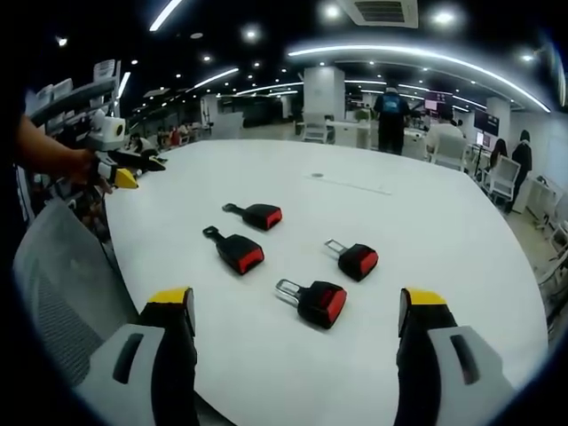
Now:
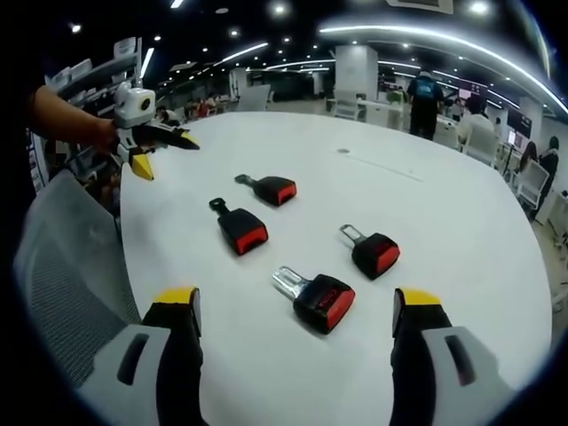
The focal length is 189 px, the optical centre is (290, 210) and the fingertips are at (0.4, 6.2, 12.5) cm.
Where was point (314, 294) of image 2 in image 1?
[314, 296]
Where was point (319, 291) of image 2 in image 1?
[317, 293]
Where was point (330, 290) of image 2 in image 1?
[327, 291]
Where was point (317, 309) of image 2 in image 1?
[319, 308]
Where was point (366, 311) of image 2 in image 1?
[358, 307]
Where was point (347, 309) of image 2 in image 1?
[342, 306]
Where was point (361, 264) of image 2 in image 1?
[347, 270]
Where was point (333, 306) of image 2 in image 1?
[331, 304]
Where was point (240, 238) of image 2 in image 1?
[240, 259]
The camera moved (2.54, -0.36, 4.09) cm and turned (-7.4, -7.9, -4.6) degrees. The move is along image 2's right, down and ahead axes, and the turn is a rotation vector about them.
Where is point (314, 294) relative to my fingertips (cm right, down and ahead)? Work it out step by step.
Match in image 1: (314, 296)
Lens distortion: too large to triangulate
Depth by eye ≈ 16.6 cm
Right of the camera ≈ 2.3 cm
Down from the camera ≈ 8.0 cm
Offset = (right, down, depth) − fingertips = (2.3, 8.0, 16.6) − (0.4, 6.2, 12.5) = (1.9, 1.8, 4.1) cm
Between the fingers? no
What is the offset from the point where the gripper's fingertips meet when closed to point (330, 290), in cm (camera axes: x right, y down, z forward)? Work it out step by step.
Match in image 1: (327, 291)
Lens distortion: too large to triangulate
Depth by eye ≈ 16.5 cm
Right of the camera ≈ 3.8 cm
Down from the camera ≈ 7.7 cm
Offset = (right, down, depth) − fingertips = (3.8, 7.7, 16.5) − (0.4, 6.2, 12.5) = (3.4, 1.5, 4.0) cm
Between the fingers? no
